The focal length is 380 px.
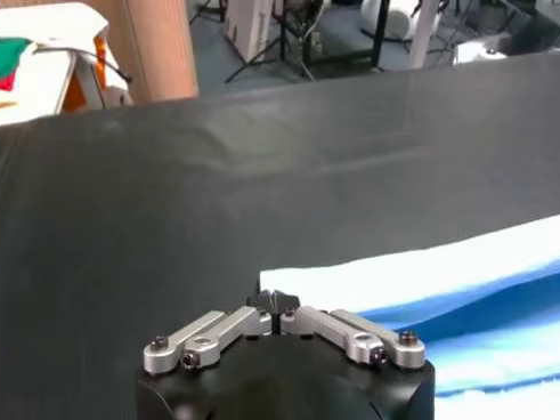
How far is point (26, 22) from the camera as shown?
73.2cm

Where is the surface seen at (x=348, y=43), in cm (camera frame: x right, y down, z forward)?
(51.0, -124.5, 284.3)

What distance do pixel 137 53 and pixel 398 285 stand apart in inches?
71.64

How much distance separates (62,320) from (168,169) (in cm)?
18.9

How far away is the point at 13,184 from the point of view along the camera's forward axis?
0.386 meters

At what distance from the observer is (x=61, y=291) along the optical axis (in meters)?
0.293

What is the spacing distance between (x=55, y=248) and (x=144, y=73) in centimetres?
168.1

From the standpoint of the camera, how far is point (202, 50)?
9.215 feet

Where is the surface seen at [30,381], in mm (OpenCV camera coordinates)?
(-170, 117, 242)

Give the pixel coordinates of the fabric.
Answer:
[461, 280]

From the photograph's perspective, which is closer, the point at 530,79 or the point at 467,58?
the point at 530,79

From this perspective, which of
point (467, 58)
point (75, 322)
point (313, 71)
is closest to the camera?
point (75, 322)

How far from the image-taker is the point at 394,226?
1.154 ft

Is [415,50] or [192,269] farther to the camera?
[415,50]

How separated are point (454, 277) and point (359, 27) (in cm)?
322.3

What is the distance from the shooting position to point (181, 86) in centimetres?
149.8

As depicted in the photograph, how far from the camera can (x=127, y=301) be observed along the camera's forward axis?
28.9 cm

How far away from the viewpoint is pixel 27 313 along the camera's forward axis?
27.9cm
